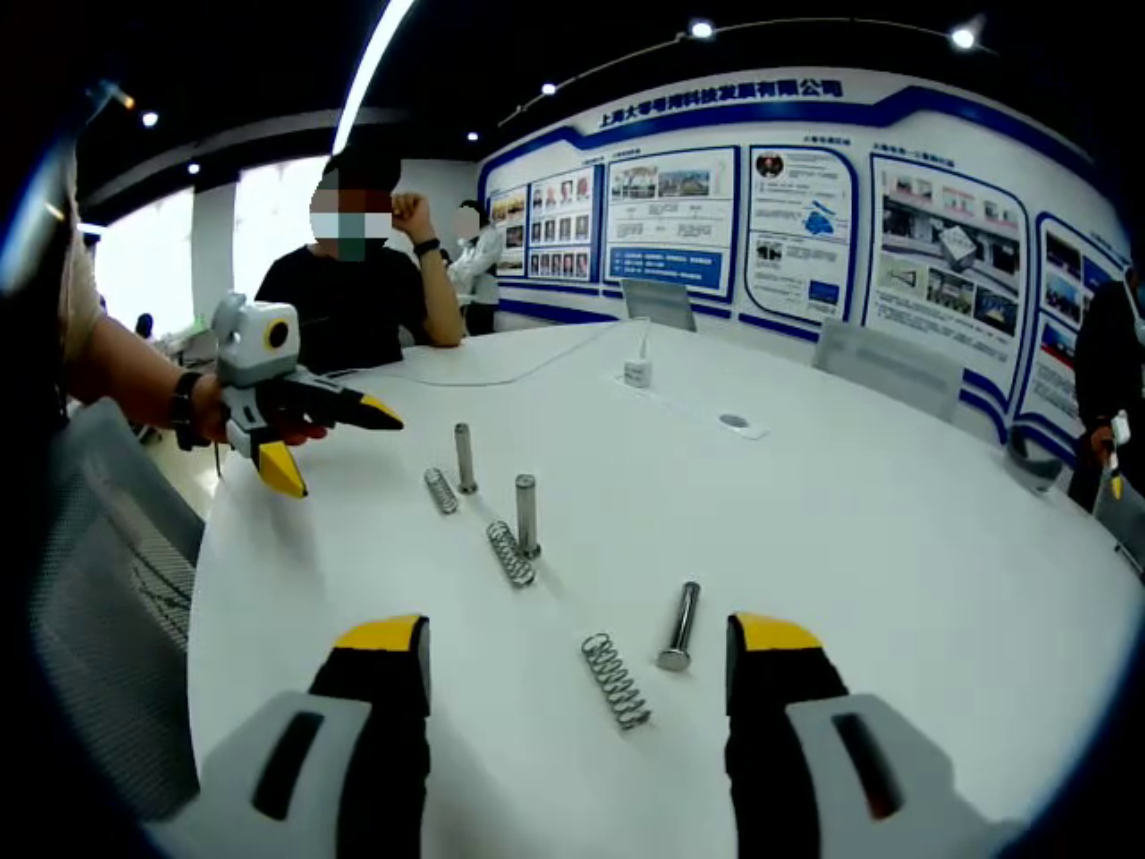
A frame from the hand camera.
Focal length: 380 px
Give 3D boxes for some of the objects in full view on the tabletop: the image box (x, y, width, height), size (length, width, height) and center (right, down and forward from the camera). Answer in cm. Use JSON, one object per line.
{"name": "metal pin", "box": [657, 582, 44, 89], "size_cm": [5.5, 1.4, 1.6], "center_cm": [5.9, 10.4, 17.6]}

